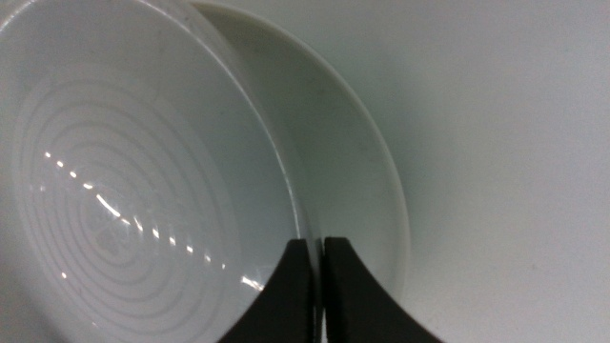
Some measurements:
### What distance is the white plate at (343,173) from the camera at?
6.9 inches

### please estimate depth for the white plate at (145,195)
7.5 inches

